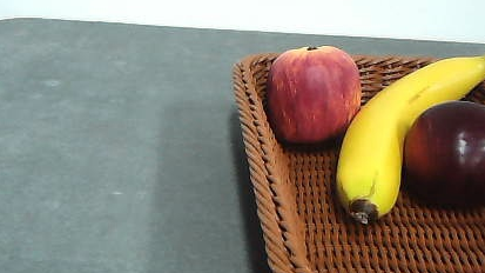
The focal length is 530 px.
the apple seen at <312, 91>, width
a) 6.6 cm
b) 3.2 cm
a)
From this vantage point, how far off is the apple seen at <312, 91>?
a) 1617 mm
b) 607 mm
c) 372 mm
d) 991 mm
c)
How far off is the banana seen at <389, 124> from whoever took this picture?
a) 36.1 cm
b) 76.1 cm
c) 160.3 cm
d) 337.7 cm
a)
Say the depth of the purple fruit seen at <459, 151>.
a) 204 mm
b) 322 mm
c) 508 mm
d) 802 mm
b)
